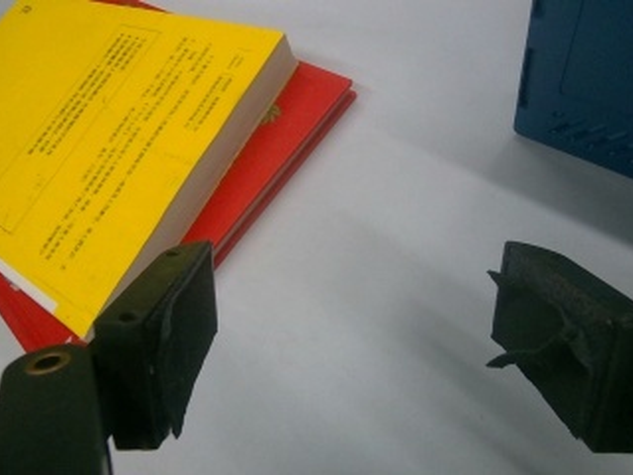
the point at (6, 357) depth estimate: 19.4 cm
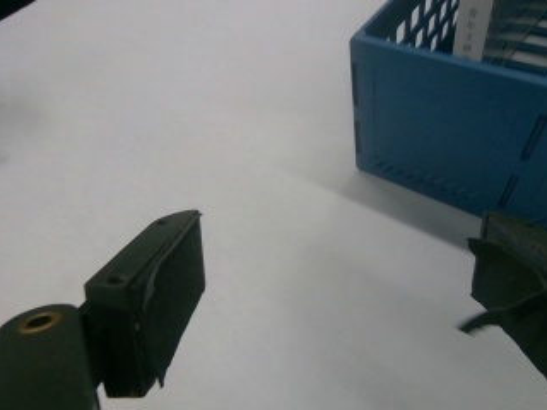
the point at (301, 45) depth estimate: 32.2 cm
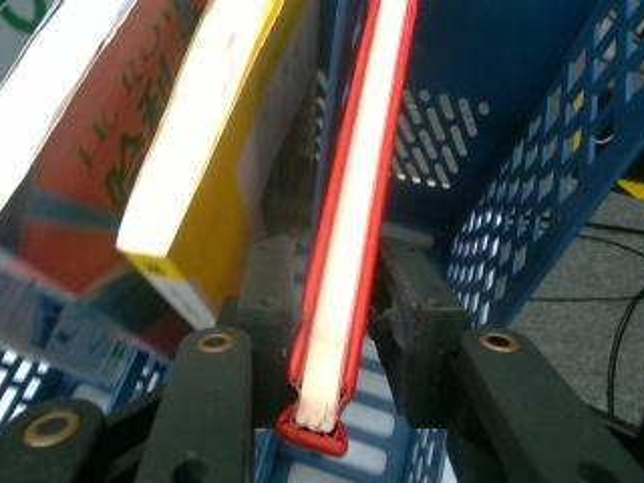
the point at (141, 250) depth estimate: 10.6 cm
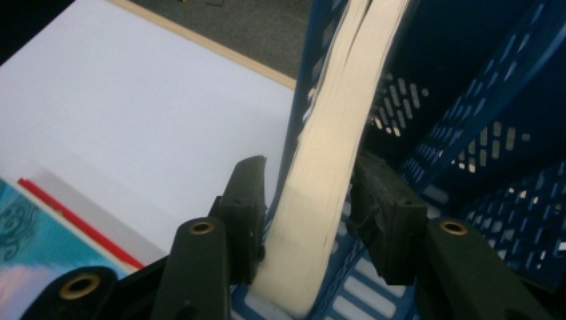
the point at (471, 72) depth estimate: 20.5 cm
